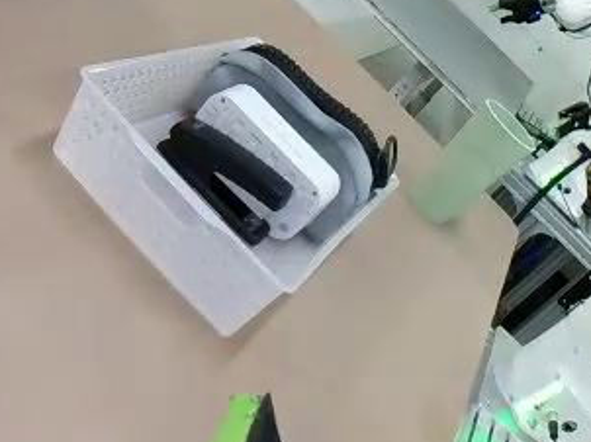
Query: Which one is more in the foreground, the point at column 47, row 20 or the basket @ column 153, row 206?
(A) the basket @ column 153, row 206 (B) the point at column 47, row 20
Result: A
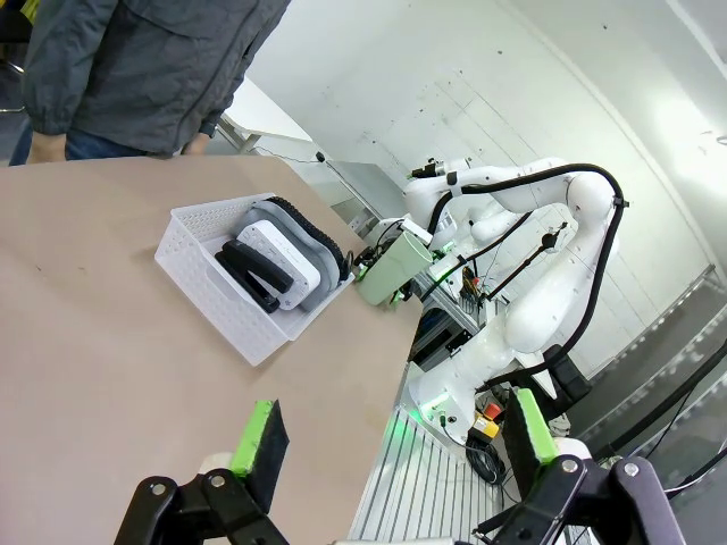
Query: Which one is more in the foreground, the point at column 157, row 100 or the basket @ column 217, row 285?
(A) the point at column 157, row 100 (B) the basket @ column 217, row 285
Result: B
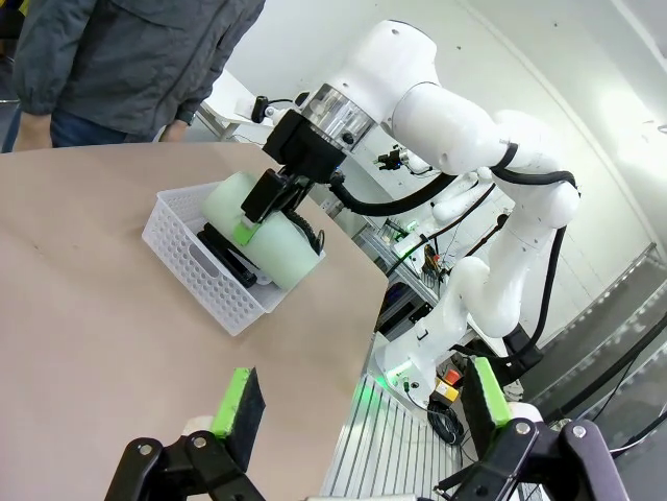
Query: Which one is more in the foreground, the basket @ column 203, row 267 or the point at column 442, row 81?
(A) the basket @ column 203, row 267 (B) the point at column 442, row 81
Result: A
